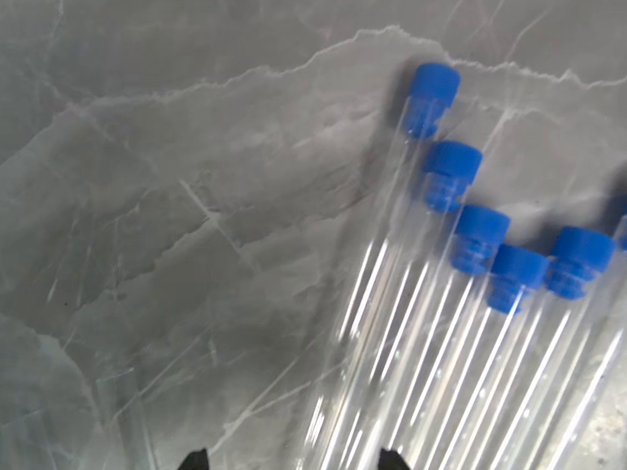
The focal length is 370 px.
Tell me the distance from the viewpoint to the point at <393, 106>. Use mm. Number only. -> 140
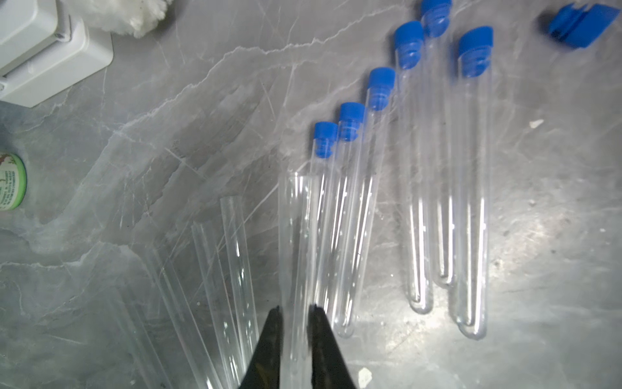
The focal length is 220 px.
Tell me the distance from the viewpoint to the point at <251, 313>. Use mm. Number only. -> 166
